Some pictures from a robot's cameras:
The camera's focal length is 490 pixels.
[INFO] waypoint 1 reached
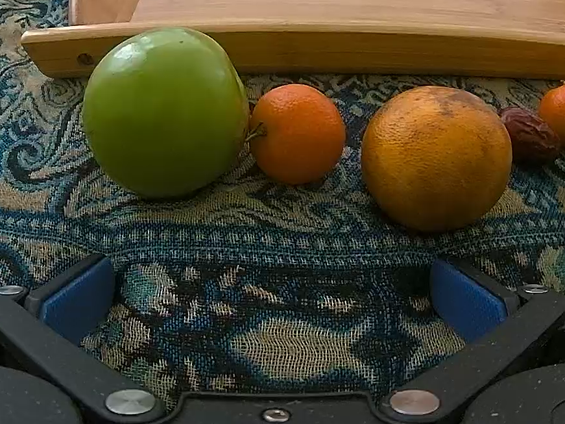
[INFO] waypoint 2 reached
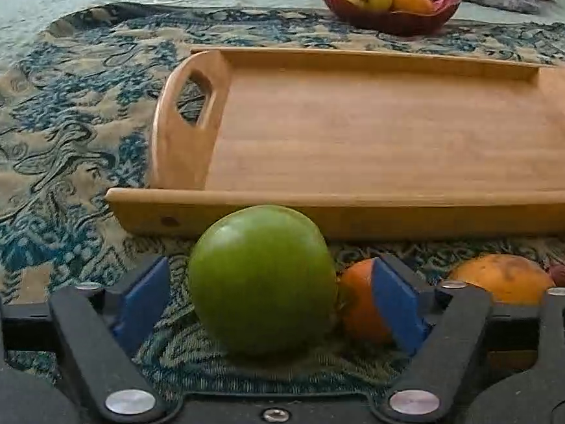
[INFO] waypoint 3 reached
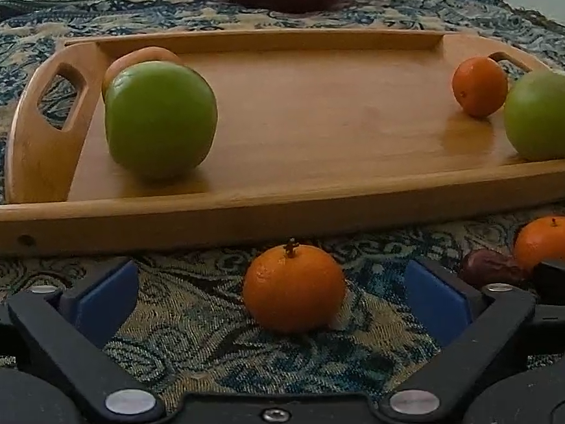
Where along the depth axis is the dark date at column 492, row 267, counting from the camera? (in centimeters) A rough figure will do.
17 centimeters
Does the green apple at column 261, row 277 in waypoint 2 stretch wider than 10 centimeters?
no
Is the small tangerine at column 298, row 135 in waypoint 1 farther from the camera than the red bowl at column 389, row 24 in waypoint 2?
no
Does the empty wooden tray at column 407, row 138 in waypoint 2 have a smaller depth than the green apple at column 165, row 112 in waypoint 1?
no
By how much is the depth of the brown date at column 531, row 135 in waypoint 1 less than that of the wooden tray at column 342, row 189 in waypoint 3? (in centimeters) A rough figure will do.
3 centimeters
